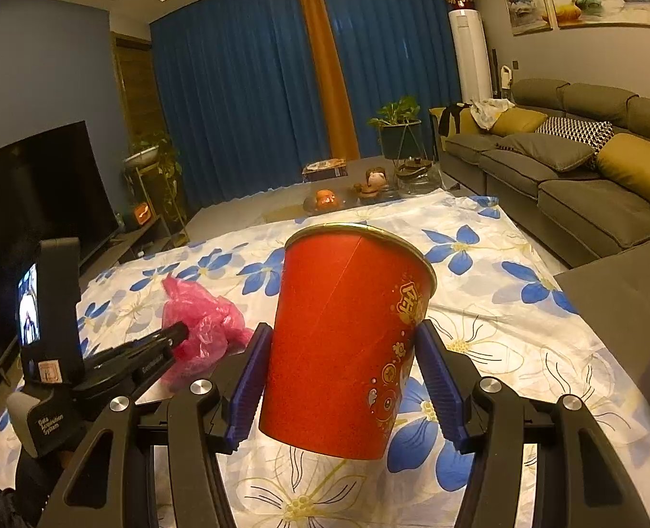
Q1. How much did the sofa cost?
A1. Can't tell from the photo.

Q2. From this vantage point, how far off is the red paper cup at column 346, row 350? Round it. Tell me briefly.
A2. About 9 cm.

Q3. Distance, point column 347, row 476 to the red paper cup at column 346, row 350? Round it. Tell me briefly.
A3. Just about 12 cm.

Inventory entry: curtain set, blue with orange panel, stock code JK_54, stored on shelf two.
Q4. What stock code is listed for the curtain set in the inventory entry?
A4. The stock code listed for the curtain set is JK_54.

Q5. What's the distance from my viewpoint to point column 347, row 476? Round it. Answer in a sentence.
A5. I'd estimate 15 cm.

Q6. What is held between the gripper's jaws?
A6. The gripper is holding a red paper cup with gold designs.

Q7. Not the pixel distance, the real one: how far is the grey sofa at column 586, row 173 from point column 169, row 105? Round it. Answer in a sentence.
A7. That's roughly 366 cm.

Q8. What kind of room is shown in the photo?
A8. A living room.

